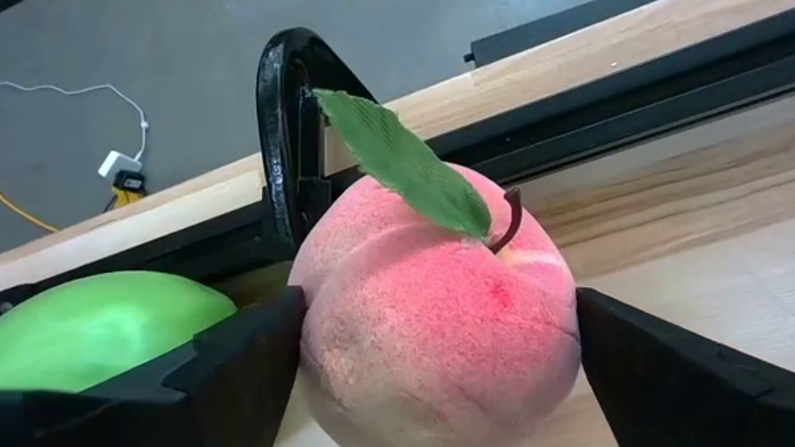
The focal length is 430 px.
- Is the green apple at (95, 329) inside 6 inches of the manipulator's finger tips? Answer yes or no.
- yes
